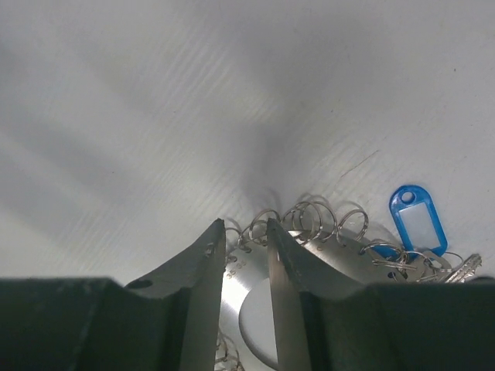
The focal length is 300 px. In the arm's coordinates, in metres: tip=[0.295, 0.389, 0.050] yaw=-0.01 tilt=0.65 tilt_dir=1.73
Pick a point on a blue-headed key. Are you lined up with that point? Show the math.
Blue-headed key: pixel (418, 219)
Spot straight below the gripper: (253, 205)
Gap right in the picture ≈ 0.095 m
Gap up in the picture ≈ -0.005 m
Picture right, in the arm's axes = (cos(yaw), sin(yaw)) = (cos(-0.01), sin(-0.01)) = (1.000, -0.010)
Picture up, in the arm's axes = (-sin(yaw), cos(yaw)) = (0.010, 1.000)
Move = gap right * picture right + gap up * picture up = 0.095 * (1.000, -0.010) + (-0.005) * (0.010, 1.000) = (0.095, -0.006) m
Target = tip + move = (0.295, 0.389) + (0.095, -0.006) = (0.390, 0.383) m
Length of the move = sqrt(0.095^2 + (-0.006)^2) = 0.095 m
Lined up (within 0.02 m)? 0.095 >= 0.02, so no
